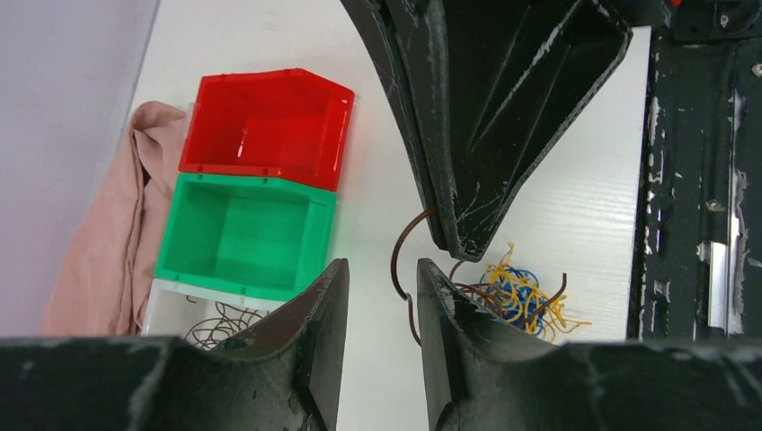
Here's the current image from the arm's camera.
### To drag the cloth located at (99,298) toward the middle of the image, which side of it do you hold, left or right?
right

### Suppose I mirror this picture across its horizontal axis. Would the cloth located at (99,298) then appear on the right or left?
left

